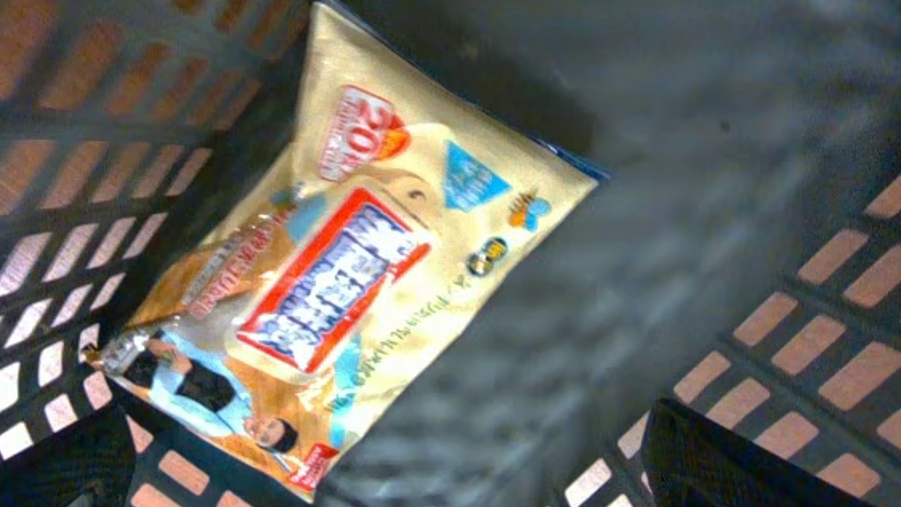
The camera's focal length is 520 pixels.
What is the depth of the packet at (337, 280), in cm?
23.3
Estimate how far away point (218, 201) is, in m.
0.242
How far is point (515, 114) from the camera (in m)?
0.232
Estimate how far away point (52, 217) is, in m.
0.161
